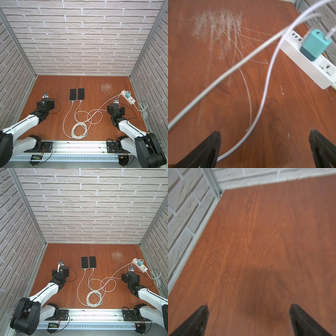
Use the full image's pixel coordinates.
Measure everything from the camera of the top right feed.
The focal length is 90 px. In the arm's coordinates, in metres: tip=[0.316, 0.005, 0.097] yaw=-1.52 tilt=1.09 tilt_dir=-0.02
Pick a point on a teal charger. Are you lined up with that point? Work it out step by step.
Teal charger: pixel (315, 45)
Spot straight below the gripper: (260, 143)
Offset right in the image ≈ 0.100 m
Offset up in the image ≈ 0.158 m
Image right, in the arm's axes = (cos(yaw), sin(yaw)) = (cos(-1.52), sin(-1.52)) = (0.051, -0.999)
Image up, in the arm's axes = (-sin(yaw), cos(yaw)) = (0.999, 0.051)
Move = offset right × image right + offset up × image up = 0.100 × (0.051, -0.999) + 0.158 × (0.999, 0.051) = (0.163, -0.092) m
New position = tip + move = (0.316, 0.005) + (0.163, -0.092) = (0.479, -0.087) m
Distance to move = √(0.163² + (-0.092)²) = 0.187 m
Lined up (within 0.02 m)? 0.187 ≥ 0.02, so no
